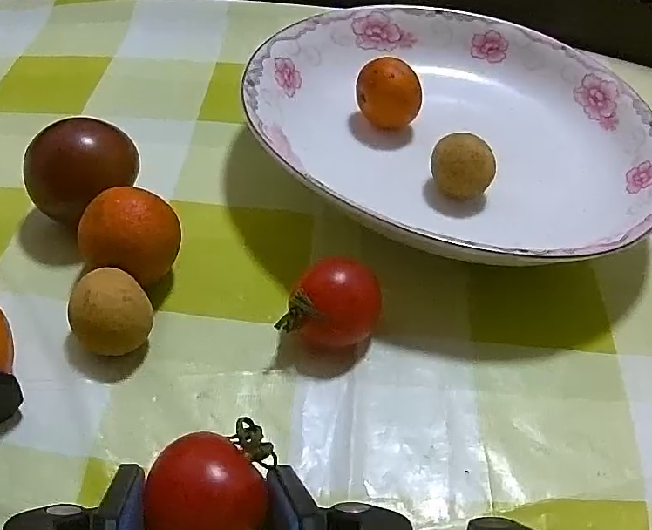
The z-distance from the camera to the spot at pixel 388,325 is 0.208 m.
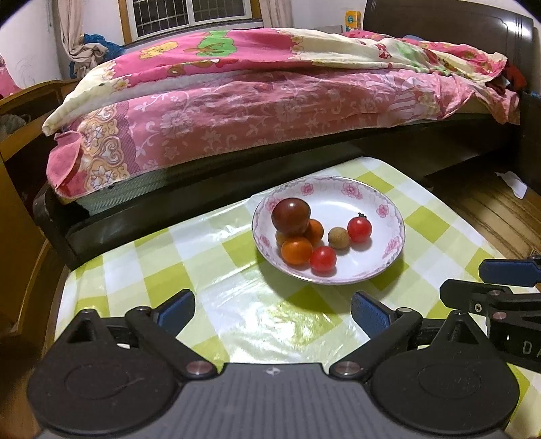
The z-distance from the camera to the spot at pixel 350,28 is 1.747 m.
